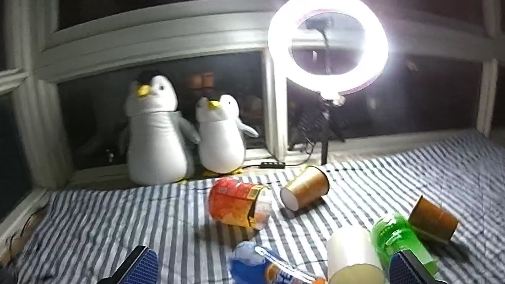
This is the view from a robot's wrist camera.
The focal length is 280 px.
In a left-right mirrored copy of the photo, which side of the brown paper cup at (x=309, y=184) is the green bottle at (x=393, y=234) on, left or right?
left
If the arm was aimed at the brown paper cup but stopped at the green bottle at (x=393, y=234), on which side of its target did it miss, right or left?
right
Scrolling through this picture from its lower end, which of the green bottle at (x=393, y=234) or the brown paper cup do you come across first?
the green bottle
